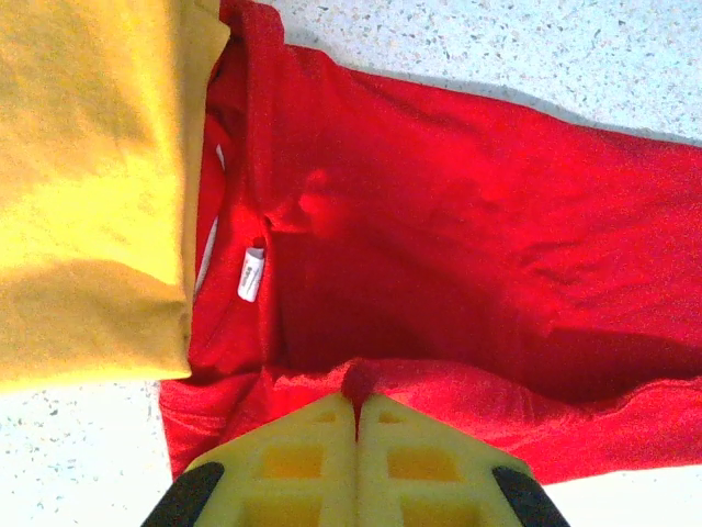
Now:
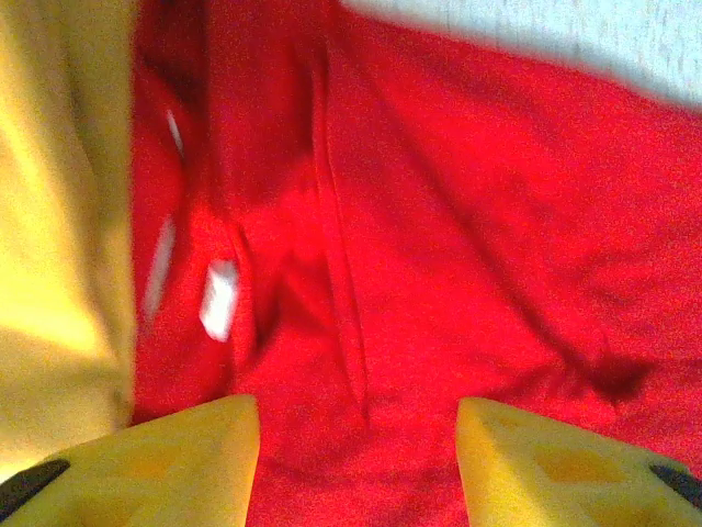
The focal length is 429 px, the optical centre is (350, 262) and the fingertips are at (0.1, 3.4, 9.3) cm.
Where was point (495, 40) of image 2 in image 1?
[444, 86]
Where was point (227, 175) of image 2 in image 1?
[261, 180]
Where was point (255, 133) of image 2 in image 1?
[279, 152]
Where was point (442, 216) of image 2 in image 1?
[415, 212]
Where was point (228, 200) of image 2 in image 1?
[261, 199]
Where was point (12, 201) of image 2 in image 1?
[143, 164]
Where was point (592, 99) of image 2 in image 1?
[521, 125]
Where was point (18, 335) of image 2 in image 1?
[121, 268]
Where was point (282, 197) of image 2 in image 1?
[298, 198]
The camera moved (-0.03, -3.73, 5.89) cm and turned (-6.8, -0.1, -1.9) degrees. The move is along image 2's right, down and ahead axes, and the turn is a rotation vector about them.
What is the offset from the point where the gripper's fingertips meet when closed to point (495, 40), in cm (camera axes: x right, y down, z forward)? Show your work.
Same point in image 1: (444, 86)
Lens distortion: small
Corrected for the turn = (444, 86) rotated by (6.8, 0.1, 1.9) degrees = (457, 27)
Shift in x = 457 - 495 = -38 px
Pixels from centre = 457 - 350 = 107 px
Depth = (focal length × move right - pixels from centre × move ahead) / shift = (429 × (-0.03) - 107 × 5.89) / (-38) = (-12.87 - 630.23) / (-38) = -643.1 / (-38) = 16.9 cm
Right of the camera ≈ 5.8 cm
Down from the camera ≈ -8.9 cm
From the fingertips = (right, down, depth) - fingertips = (5.8, -8.9, 16.9) - (0.1, 3.4, 9.3) = (5.7, -12.3, 7.6) cm
Between the fingers? no
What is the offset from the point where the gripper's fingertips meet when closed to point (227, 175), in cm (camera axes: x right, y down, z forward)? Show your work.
Same point in image 1: (261, 180)
Lens distortion: small
Corrected for the turn = (261, 180) rotated by (6.8, 0.1, 1.9) degrees = (263, 123)
Shift in y = 123 - 175 = -52 px
Pixels from centre = 123 - 262 = -139 px
Depth = (focal length × move down - pixels from centre × move ahead) / shift = (429 × (-3.73) - (-139) × 5.89) / (-52) = (-1600.17 - (-818.71)) / (-52) = -781.46 / (-52) = 15.0 cm
Right of the camera = (x - centre x) × depth / focal length = (227 - 350) × 15.0 / 429 = -4.3 cm
Down from the camera = (y - centre y) × depth / focal length = (175 - 262) × 15.0 / 429 = -3.0 cm
From the fingertips = (right, down, depth) - fingertips = (-4.3, -3.0, 15.0) - (0.1, 3.4, 9.3) = (-4.4, -6.4, 5.7) cm
Between the fingers? no
